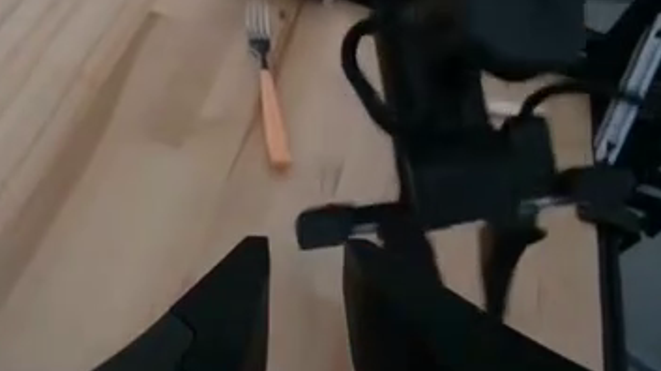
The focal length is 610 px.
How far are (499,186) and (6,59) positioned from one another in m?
0.44

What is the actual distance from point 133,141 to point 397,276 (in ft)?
1.50

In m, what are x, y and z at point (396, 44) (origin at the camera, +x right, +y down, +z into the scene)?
(0.034, -0.075, 0.325)

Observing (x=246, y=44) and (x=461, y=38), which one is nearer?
(x=461, y=38)

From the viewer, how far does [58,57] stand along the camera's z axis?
0.53m

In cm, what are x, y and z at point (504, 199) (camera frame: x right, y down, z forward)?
(8.5, 0.7, 31.1)

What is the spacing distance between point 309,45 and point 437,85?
335mm

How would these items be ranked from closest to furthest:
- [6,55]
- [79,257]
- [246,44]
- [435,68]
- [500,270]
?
1. [435,68]
2. [500,270]
3. [79,257]
4. [6,55]
5. [246,44]

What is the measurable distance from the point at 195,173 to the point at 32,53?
0.642 ft

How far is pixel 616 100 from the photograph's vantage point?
2.181 feet

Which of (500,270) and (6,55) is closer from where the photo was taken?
(500,270)

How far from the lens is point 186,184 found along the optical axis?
500 millimetres

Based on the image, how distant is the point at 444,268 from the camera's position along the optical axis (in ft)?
1.73

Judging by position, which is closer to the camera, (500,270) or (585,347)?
(500,270)

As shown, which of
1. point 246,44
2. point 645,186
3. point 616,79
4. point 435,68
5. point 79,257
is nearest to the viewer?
point 435,68

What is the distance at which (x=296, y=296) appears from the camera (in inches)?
18.62

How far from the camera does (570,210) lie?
60.3 cm

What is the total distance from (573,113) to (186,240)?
1.471ft

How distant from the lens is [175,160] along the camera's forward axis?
1.671ft

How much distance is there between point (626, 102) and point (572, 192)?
0.38 meters

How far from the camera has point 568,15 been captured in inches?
11.30

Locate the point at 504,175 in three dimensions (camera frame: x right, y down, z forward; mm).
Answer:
(84, -5, 307)

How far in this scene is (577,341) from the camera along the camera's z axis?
0.52 m
